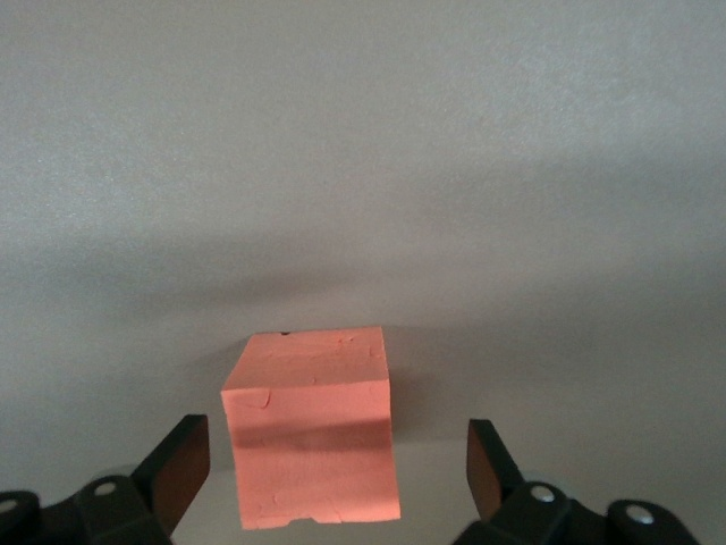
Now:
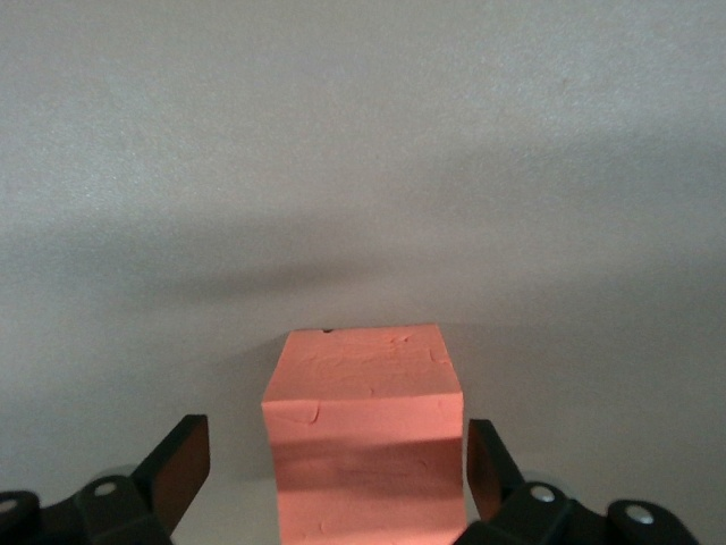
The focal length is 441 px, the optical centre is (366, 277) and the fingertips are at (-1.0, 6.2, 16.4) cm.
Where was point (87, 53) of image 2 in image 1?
[71, 94]
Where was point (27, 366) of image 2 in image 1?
[12, 370]
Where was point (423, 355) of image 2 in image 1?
[363, 352]
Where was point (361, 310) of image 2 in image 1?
[314, 315]
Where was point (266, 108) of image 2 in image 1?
[228, 141]
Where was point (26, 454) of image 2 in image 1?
[10, 453]
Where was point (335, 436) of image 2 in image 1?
[283, 418]
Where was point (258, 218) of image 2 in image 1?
[222, 235]
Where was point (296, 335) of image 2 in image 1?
[257, 337]
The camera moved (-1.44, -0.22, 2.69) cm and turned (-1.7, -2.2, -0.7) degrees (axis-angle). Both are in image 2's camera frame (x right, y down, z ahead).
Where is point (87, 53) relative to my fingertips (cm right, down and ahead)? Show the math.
Same point in image 1: (71, 94)
Lens distortion: small
Corrected for the turn = (71, 94) rotated by (1.7, 2.2, 0.7) degrees = (94, 80)
Parallax in y = 80 - 53 = 27 px
Pixels from centre = 80 - 277 = -197 px
Depth = (focal length * move down - pixels from centre * move ahead) / parallax = (441 * (-0.22) - (-197) * 2.69) / 27 = (-97.02 - (-529.93)) / 27 = 432.91 / 27 = 16.0 cm
Right of the camera = (x - centre x) * depth / focal length = (87 - 366) * 16.0 / 441 = -10.1 cm
Down from the camera = (y - centre y) * depth / focal length = (53 - 277) * 16.0 / 441 = -8.1 cm
Offset = (right, down, depth) - fingertips = (-10.1, -8.1, 16.0) - (-1.0, 6.2, 16.4) = (-9.1, -14.3, -0.4) cm
Between the fingers? no
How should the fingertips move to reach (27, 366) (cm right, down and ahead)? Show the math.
Same point in image 1: (12, 370)
Lens distortion: small
Corrected for the turn = (12, 370) rotated by (1.7, 2.2, 0.7) degrees = (40, 350)
Parallax in y = 350 - 366 = -16 px
Pixels from centre = 350 - 277 = 73 px
Depth = (focal length * move down - pixels from centre * move ahead) / parallax = (441 * (-0.22) - 73 * 2.69) / (-16) = (-97.02 - 196.37) / (-16) = -293.39 / (-16) = 18.3 cm
Right of the camera = (x - centre x) * depth / focal length = (27 - 366) * 18.3 / 441 = -14.1 cm
Down from the camera = (y - centre y) * depth / focal length = (366 - 277) * 18.3 / 441 = 3.7 cm
Offset = (right, down, depth) - fingertips = (-14.1, 3.7, 18.3) - (-1.0, 6.2, 16.4) = (-13.1, -2.5, 1.9) cm
Between the fingers? no
